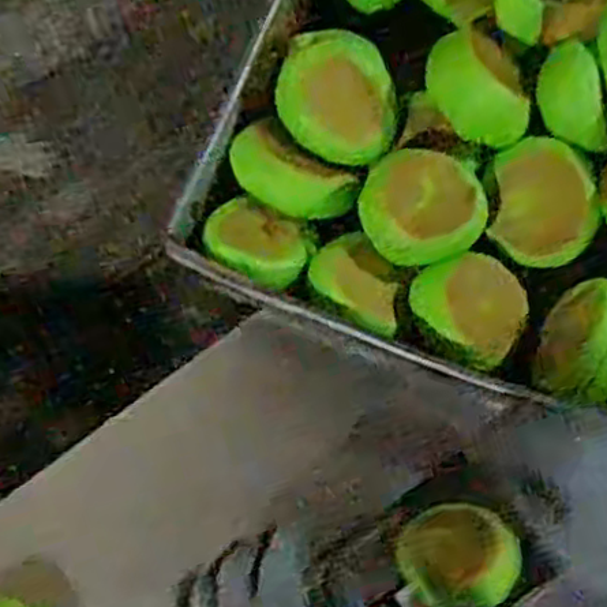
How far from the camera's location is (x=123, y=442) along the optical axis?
0.626m

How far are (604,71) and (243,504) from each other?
374mm

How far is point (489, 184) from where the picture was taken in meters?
0.596

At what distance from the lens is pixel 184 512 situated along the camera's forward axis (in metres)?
0.613

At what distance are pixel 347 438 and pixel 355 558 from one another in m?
0.081

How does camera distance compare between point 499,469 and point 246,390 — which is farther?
point 246,390

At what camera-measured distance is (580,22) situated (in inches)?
23.77

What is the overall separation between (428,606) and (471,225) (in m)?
0.252

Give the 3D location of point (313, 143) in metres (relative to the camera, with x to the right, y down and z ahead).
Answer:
(0.008, -0.101, 0.609)

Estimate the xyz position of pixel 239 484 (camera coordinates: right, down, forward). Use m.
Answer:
(-0.044, 0.124, 0.613)

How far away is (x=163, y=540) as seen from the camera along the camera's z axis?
607mm

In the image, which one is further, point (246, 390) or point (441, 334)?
point (246, 390)

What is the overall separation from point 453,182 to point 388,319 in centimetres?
9.7

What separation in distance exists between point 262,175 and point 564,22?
225 mm

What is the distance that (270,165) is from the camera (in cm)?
63.0

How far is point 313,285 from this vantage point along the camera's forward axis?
583 mm

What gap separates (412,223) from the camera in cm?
58.5

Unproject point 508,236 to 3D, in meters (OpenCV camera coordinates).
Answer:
(0.136, -0.045, 0.595)

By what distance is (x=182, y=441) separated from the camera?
624 mm

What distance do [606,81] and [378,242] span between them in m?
0.182
